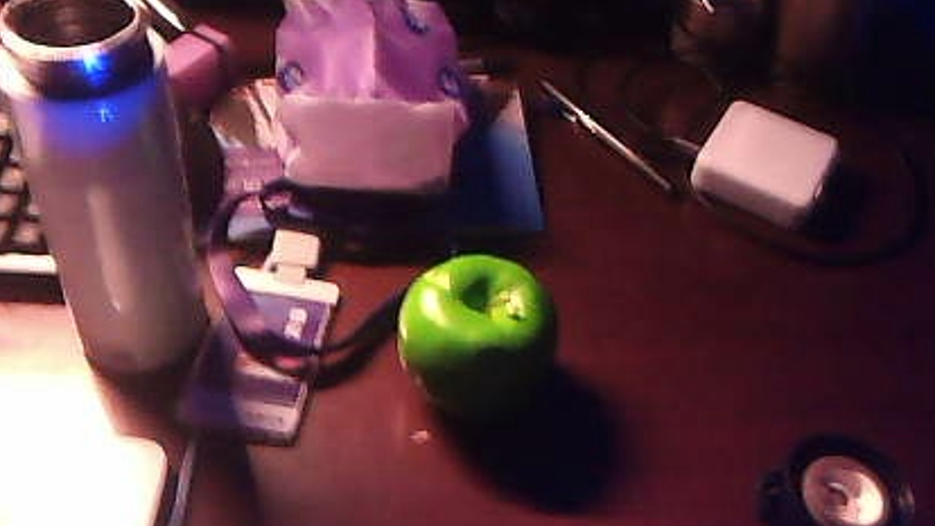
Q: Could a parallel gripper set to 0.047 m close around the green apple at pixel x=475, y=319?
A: No
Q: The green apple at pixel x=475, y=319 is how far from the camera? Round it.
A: 0.50 m
